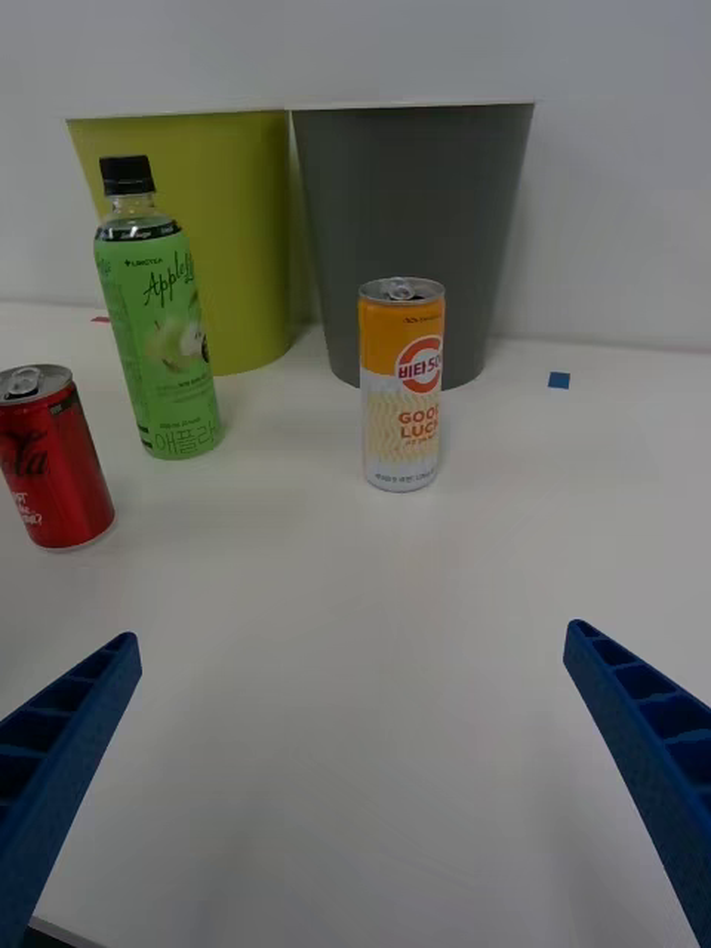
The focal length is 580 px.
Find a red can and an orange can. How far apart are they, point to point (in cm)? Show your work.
Red can: pixel (52, 456), depth ≈ 32.7 cm
Orange can: pixel (402, 385), depth ≈ 35.7 cm
Gap in the image plane ≈ 20.5 cm
Depth gap = 35.7 − 32.7 = 3.0 cm
Total distance = √(gap in the image plane² + depth gap²) = √(20.5² + 3.0²) = 20.7 cm
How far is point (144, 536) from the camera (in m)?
0.371
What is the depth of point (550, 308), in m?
0.627
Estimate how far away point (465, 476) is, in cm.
41.9
